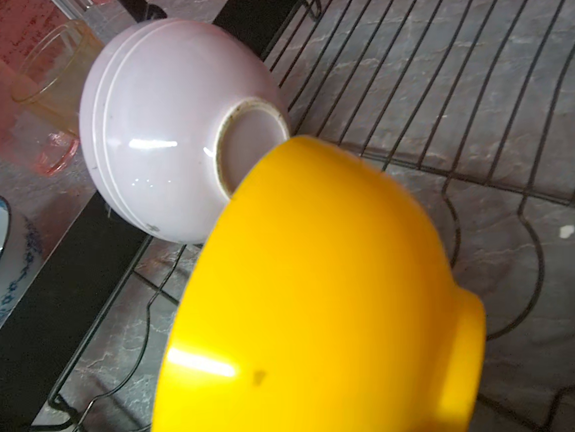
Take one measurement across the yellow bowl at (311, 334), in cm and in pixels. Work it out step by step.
Physical size ≈ 6.3 cm
Edges: (179, 307), (475, 397)
Size in pixels = sqrt((475 - 179)^2 + (397 - 307)^2) = 309 px
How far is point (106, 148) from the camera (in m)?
0.149
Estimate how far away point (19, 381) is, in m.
0.205
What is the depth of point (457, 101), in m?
0.199
